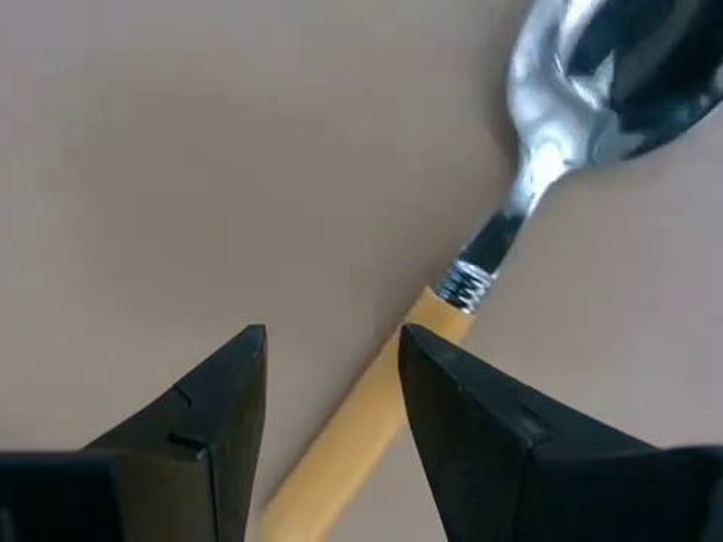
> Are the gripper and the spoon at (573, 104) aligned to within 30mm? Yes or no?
No
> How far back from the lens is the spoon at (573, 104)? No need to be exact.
115mm from the camera.
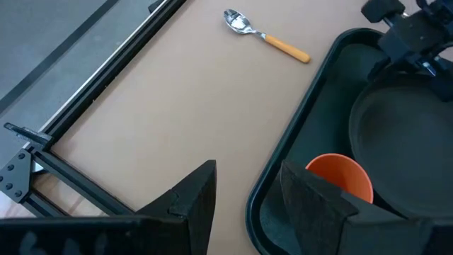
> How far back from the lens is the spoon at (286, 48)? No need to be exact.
429mm from the camera.
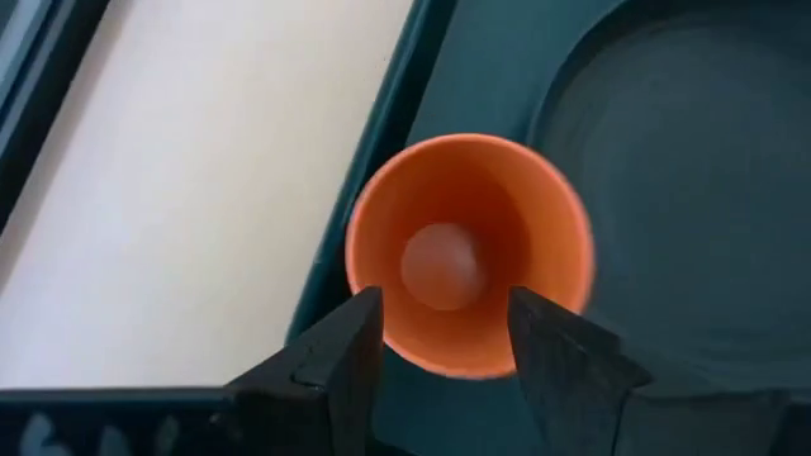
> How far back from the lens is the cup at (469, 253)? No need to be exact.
207mm from the camera.
